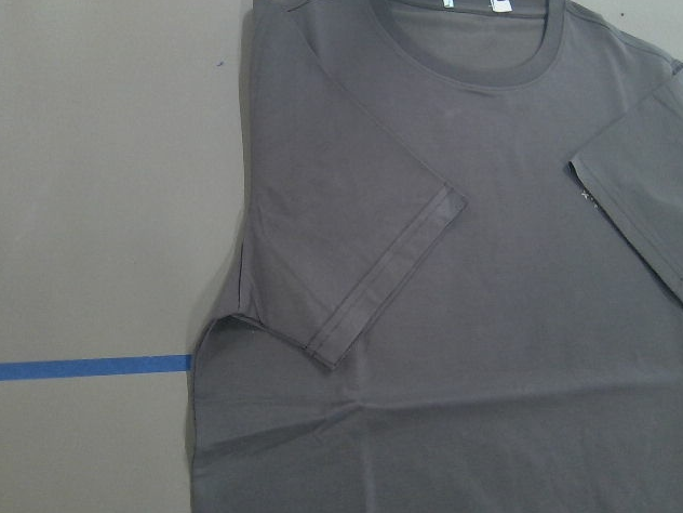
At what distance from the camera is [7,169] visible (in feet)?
1.06

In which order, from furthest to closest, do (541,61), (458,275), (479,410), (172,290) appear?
(541,61)
(458,275)
(479,410)
(172,290)

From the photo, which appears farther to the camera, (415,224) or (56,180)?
(415,224)

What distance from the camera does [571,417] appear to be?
0.37m

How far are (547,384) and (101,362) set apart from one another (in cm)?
30.7

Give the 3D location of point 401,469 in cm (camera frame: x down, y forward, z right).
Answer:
(13.9, 32.8, 3.9)

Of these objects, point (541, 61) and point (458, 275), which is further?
point (541, 61)

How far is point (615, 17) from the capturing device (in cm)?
50.7

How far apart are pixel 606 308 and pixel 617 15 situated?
0.31m

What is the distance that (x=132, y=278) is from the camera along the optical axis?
0.32 metres

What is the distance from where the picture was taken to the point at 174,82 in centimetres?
36.7

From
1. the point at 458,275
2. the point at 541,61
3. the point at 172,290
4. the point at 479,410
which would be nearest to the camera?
the point at 172,290

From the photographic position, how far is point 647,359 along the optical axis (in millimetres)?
397

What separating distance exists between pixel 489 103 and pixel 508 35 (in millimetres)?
81

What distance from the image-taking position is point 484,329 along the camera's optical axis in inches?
14.61

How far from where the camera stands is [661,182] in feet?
1.48

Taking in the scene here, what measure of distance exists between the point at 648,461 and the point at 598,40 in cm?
38.1

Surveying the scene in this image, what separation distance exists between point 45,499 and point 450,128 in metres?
0.38

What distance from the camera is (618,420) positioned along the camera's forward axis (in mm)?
377

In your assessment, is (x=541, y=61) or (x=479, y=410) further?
(x=541, y=61)

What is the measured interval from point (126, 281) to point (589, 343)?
34.0 cm

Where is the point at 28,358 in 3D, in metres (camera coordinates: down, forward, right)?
(0.060, 0.295, -0.184)

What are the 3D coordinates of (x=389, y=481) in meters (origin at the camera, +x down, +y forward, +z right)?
(0.145, 0.324, 0.031)
